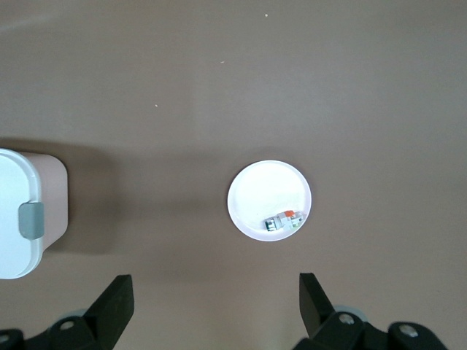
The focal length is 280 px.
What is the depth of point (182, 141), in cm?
61.9
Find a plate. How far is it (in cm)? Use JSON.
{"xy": [270, 187], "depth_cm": 63.2}
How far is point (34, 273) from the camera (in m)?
0.672
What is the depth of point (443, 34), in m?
0.581
